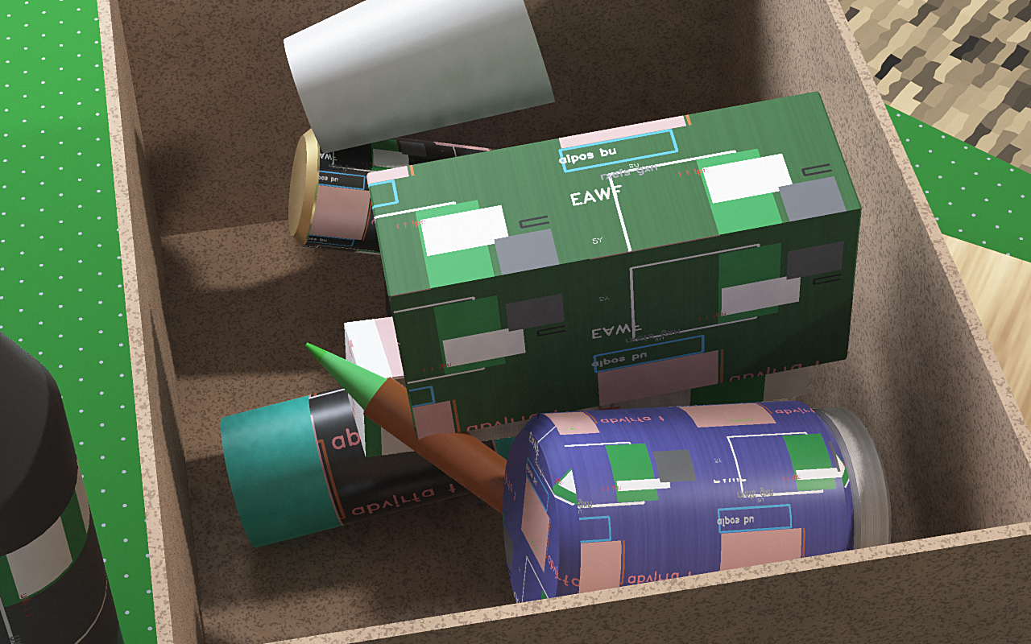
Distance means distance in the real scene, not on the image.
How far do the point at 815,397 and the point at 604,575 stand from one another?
270mm

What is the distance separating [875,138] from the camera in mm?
828

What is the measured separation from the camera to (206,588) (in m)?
0.94

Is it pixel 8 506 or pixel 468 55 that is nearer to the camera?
pixel 8 506

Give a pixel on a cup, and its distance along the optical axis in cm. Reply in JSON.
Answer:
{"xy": [415, 68], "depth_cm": 86.8}

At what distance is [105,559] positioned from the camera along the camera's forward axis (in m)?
0.95

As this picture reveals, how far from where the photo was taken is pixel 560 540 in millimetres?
728

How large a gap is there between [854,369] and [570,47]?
23.3 centimetres

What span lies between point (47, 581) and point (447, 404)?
16.5 cm

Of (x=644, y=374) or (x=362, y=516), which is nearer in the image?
(x=644, y=374)

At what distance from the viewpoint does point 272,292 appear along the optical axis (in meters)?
1.05

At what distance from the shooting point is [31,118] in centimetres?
113.5

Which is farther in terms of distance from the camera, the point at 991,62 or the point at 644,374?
the point at 991,62

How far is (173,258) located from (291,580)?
20.8 centimetres

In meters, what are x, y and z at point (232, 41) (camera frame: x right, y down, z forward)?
(-0.133, -0.132, 0.986)

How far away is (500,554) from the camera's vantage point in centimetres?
94.8

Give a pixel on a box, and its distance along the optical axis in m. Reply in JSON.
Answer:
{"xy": [619, 263], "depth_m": 0.754}

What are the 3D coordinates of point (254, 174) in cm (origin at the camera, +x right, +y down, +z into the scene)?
(-13.1, -7.4, 105.4)

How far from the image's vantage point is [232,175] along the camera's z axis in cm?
105.1
